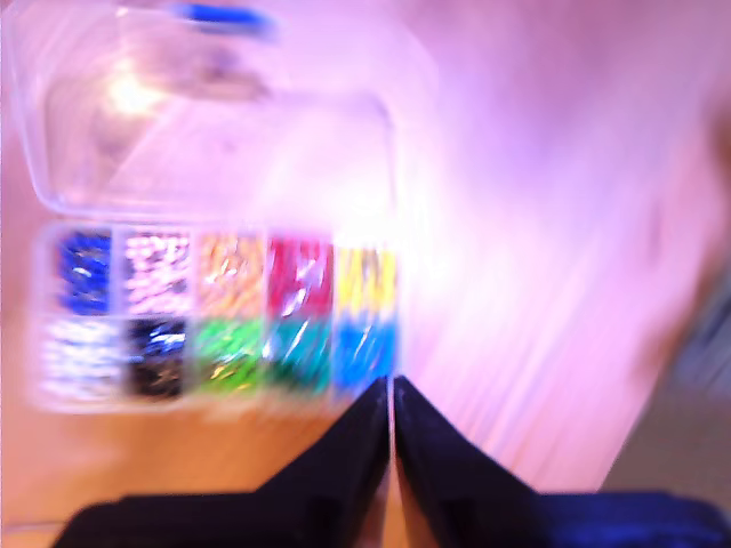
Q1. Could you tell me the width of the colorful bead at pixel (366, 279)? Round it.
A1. The breadth of the colorful bead at pixel (366, 279) is about 2cm.

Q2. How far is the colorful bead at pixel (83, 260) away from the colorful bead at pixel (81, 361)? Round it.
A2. The colorful bead at pixel (81, 361) lies at a distance from the colorful bead at pixel (83, 260) of about 4cm.

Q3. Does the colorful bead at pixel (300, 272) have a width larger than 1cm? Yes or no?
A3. Yes.

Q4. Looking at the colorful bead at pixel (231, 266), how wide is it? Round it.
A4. In reality, the colorful bead at pixel (231, 266) is 2cm wide.

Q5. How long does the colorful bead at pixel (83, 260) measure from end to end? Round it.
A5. The actual length of the colorful bead at pixel (83, 260) is close to 3cm.

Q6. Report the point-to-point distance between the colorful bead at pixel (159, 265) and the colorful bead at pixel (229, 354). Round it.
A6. The actual distance between the colorful bead at pixel (159, 265) and the colorful bead at pixel (229, 354) is close to 4cm.

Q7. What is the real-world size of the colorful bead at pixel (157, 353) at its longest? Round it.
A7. Lengthwise, the colorful bead at pixel (157, 353) comes in at around 3cm.

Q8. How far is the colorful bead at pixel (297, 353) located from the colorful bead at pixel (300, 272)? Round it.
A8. The straight-line distance between the colorful bead at pixel (297, 353) and the colorful bead at pixel (300, 272) is 3cm.

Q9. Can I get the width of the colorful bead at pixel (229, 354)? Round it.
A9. The width across the colorful bead at pixel (229, 354) works out to 2cm.

